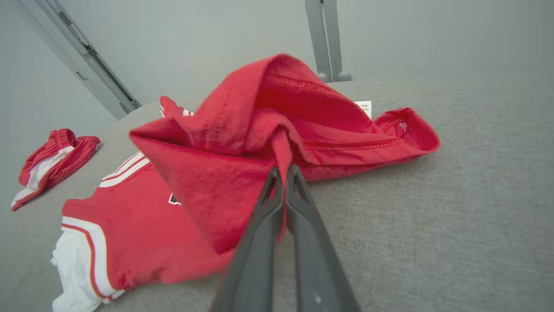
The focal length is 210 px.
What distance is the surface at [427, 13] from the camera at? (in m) 0.446 m.
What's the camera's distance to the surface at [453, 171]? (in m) 0.164 m.
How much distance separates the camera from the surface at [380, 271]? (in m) 0.133 m.
